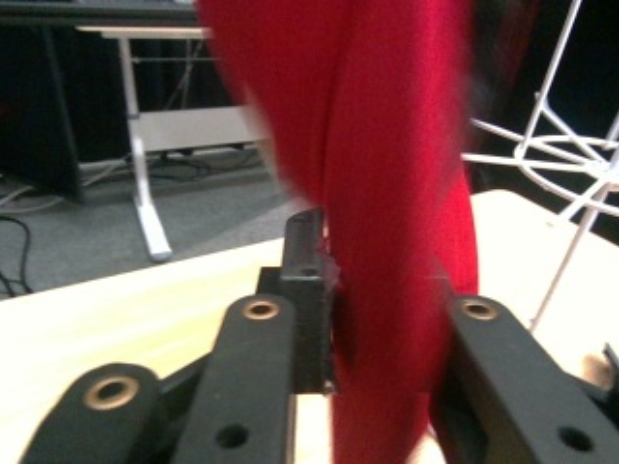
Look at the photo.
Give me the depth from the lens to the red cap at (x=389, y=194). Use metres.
Approx. 0.069 metres.

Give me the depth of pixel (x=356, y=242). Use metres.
Approx. 0.080 metres.

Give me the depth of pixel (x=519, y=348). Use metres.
Approx. 0.065 metres.

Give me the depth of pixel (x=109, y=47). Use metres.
Approx. 1.692 metres.

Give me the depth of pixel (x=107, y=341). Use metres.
Approx. 0.352 metres.

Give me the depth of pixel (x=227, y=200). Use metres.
Approx. 1.819 metres.

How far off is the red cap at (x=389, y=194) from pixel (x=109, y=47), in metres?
Approx. 1.973 metres.

